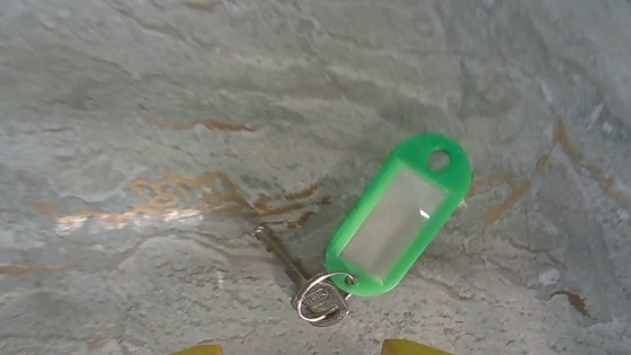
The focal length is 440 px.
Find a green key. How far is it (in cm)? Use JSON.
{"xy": [421, 185], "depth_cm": 11.2}
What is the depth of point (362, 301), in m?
0.13
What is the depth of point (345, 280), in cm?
12.1
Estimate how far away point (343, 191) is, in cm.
11.4
